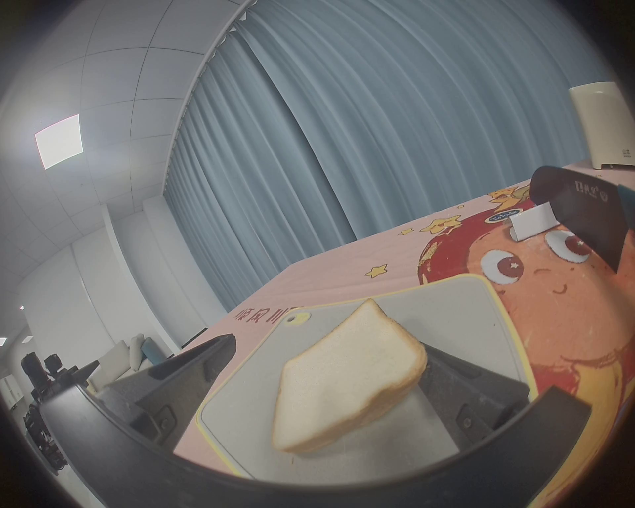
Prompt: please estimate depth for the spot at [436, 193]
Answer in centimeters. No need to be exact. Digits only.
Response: 69

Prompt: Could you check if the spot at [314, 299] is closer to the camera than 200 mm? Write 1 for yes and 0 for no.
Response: 0

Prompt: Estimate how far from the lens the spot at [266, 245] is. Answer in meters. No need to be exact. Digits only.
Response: 1.48

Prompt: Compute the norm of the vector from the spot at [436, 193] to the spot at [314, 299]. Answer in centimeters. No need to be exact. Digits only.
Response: 79

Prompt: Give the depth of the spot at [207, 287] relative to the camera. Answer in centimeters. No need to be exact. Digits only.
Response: 283

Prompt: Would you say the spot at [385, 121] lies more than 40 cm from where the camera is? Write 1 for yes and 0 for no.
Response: 1

